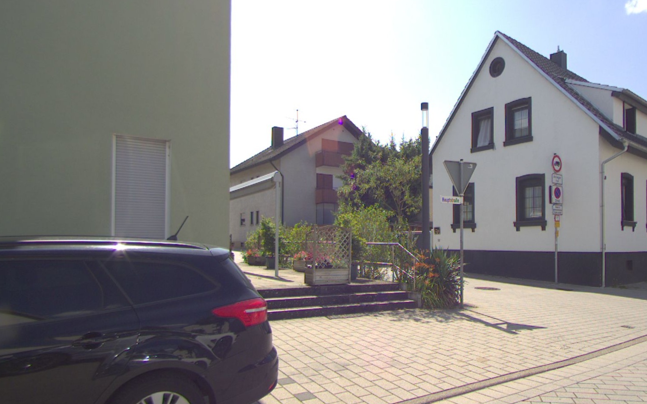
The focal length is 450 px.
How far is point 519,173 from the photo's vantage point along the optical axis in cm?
1628

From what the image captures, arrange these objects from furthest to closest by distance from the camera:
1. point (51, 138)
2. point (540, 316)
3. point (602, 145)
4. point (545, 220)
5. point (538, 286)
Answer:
point (545, 220), point (602, 145), point (538, 286), point (540, 316), point (51, 138)

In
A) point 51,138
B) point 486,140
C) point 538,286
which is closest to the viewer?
point 51,138

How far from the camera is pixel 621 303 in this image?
9.62 m

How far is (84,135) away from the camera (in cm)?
680

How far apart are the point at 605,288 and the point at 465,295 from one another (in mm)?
4962

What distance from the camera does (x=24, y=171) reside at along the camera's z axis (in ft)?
21.0

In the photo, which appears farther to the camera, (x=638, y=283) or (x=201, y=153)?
(x=638, y=283)

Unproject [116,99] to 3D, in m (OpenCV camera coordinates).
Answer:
(-3.04, -1.44, 7.05)

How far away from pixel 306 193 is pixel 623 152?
77.3 feet

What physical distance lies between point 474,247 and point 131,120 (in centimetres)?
1447

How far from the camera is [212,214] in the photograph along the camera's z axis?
296 inches

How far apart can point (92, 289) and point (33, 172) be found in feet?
14.0

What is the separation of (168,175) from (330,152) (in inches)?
1122

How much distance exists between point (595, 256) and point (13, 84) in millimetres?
15105

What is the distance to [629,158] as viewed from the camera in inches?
621

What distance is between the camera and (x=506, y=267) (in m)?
16.6

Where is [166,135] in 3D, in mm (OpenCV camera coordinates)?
(-2424, -984, 7299)

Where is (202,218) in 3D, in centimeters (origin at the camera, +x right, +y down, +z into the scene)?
(-193, 26, 746)

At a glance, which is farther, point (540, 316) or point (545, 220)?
point (545, 220)

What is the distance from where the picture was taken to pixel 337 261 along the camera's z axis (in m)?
9.35

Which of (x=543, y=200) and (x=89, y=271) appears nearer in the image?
(x=89, y=271)

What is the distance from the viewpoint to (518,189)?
16427 mm
